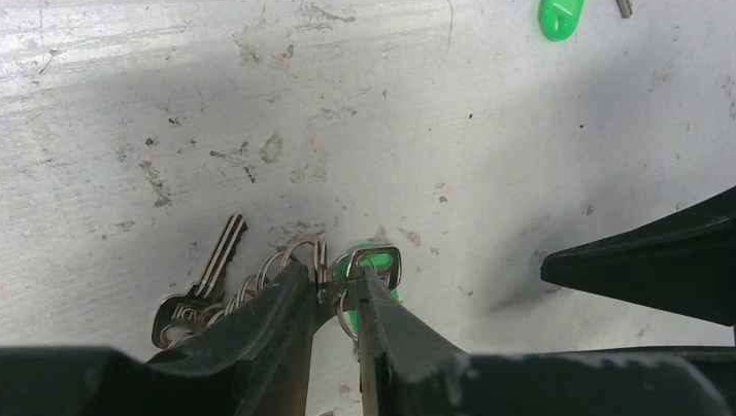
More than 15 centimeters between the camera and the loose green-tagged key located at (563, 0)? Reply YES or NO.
YES
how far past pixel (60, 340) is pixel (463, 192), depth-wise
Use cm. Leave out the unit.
6.1
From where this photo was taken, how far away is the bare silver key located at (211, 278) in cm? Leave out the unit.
15.0
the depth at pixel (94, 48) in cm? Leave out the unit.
12.2
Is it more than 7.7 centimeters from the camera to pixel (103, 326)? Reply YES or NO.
YES
